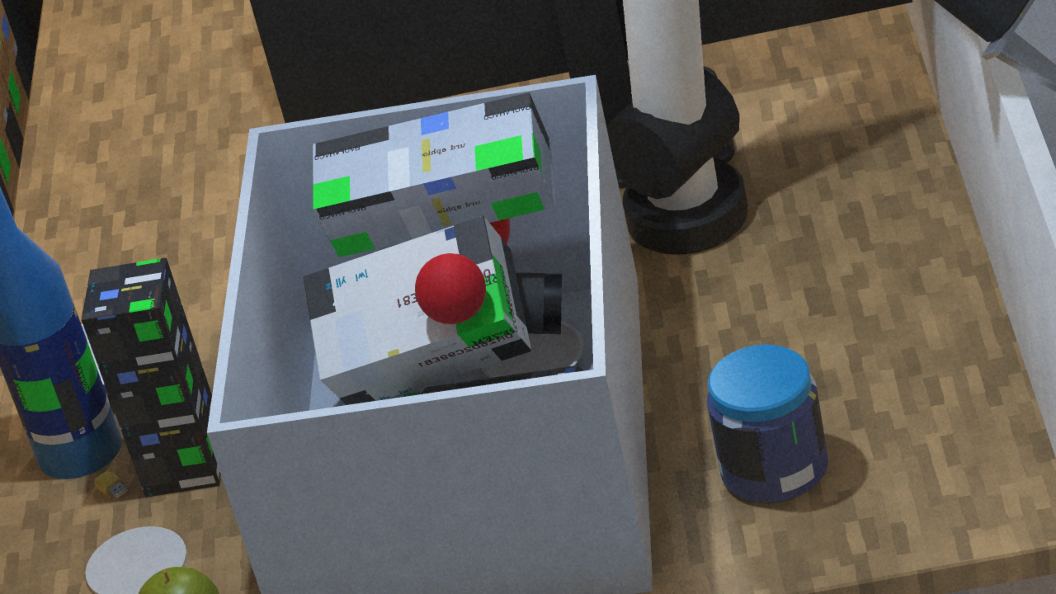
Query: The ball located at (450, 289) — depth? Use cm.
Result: 222
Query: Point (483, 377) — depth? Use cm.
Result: 243
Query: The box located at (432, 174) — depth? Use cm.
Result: 230
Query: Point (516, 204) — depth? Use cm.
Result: 233
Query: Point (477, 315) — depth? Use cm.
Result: 227
